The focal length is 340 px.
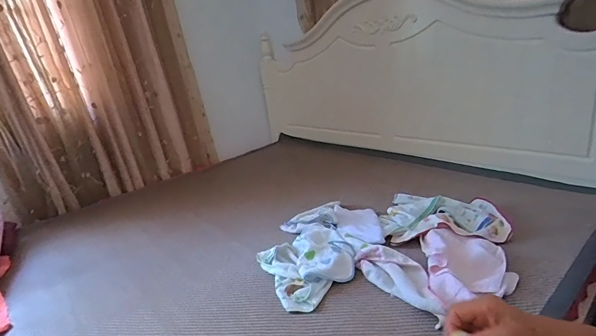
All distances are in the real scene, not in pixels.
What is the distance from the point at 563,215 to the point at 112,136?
1.96 meters

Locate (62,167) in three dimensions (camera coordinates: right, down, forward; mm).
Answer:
(-1106, -3, 1610)

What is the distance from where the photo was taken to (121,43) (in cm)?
172.4

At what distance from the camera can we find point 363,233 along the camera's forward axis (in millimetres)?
1090

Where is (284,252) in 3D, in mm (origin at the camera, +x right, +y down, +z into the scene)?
(-40, 255, 1038)

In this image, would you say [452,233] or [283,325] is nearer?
[283,325]

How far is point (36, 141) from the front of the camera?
154.3 cm

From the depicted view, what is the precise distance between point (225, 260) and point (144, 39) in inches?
51.57

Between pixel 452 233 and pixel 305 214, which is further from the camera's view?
pixel 305 214

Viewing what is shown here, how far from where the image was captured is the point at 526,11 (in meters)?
1.24

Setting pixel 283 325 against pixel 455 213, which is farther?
pixel 455 213

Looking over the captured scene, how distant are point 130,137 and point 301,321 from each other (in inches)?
57.55

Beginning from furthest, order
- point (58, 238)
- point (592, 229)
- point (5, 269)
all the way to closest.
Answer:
point (58, 238) → point (5, 269) → point (592, 229)

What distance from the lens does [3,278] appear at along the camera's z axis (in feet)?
3.92

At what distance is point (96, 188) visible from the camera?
5.743 feet

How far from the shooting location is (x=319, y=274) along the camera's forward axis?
90.5 centimetres

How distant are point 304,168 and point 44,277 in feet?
4.21

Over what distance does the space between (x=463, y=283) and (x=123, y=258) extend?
1074 millimetres

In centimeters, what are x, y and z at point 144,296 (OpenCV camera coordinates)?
(-45.6, 38.2, 102.0)

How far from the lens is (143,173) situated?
1920mm

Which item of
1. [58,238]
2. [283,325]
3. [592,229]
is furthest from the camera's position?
[58,238]

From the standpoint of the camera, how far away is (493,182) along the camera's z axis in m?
1.40

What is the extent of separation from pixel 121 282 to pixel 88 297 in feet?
0.31
